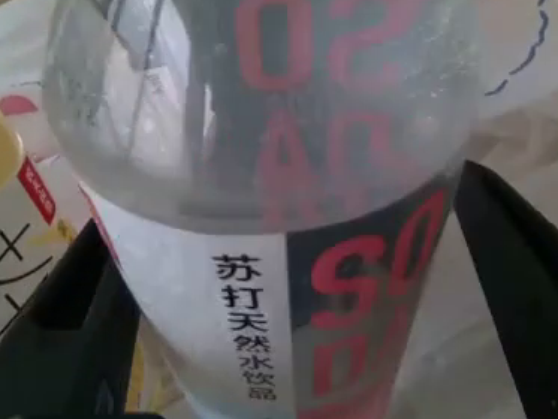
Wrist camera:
> Where along the depth axis is the surface at (557,153), counting from the camera?
18.8 centimetres.
> Judging from the image, how far is the surface at (446,274) from the surface at (12,244)?
16.2 centimetres.
> How far into the scene is the surface at (14,195), counting from the camera?
9.2 centimetres.
> I want to know how far the surface at (12,244) is from the camera.
9.2 centimetres.
> Measure the straight-line distance from the surface at (14,195) to the surface at (557,153).
18.5 centimetres.
> Tell me the distance between the camera and the surface at (446,274).
20.0 centimetres.
> Looking at this photo, what's the depth of the surface at (512,6)?
16.5 centimetres.
> What is the true 3D distance from the surface at (494,136) to the surface at (0,93)?
16.8 centimetres.
